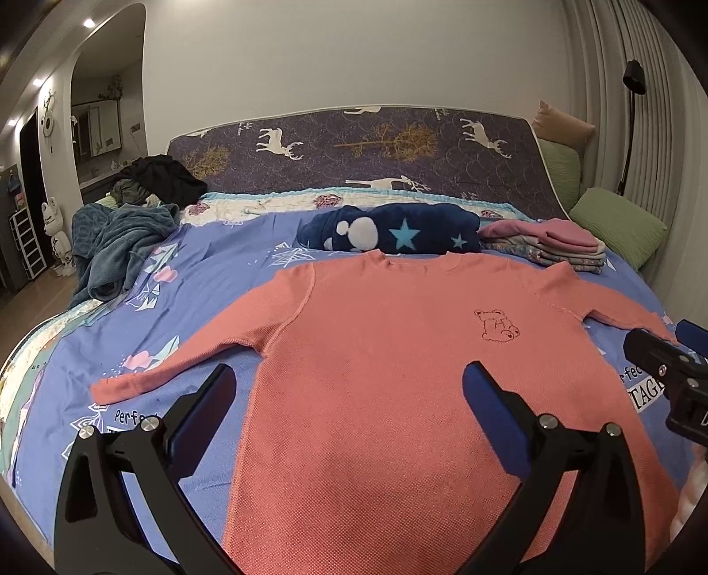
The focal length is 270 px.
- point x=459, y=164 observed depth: 103.5 centimetres
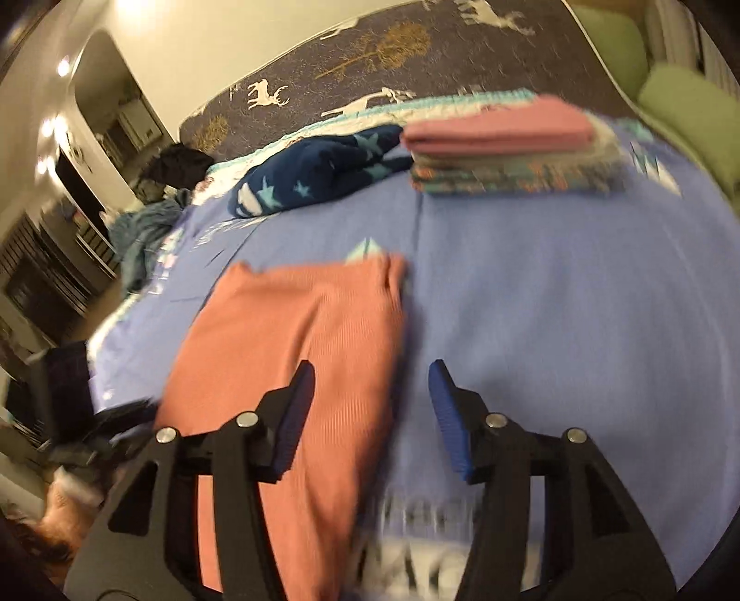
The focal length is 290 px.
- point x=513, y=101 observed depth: 54.3 centimetres
